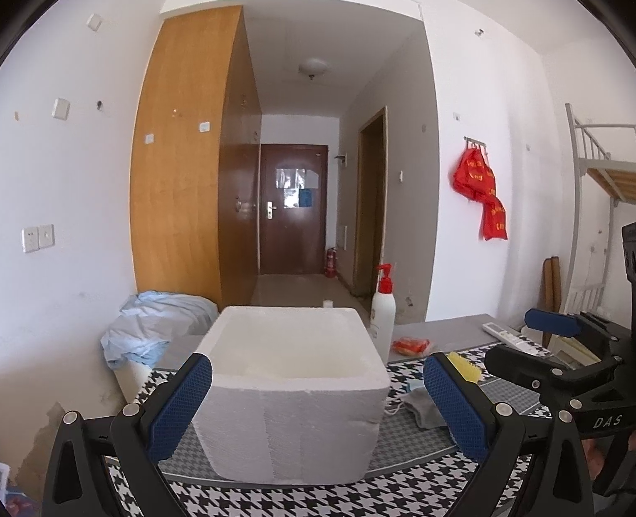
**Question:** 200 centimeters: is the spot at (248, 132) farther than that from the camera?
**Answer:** yep

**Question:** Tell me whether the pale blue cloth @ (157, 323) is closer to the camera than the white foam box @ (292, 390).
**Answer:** nope

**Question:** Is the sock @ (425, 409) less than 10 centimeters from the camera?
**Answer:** nope

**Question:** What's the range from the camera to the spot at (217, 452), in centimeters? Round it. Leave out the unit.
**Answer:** 19

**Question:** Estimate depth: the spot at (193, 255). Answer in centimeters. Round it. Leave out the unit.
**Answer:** 136

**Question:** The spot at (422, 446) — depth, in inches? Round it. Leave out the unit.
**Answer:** 10

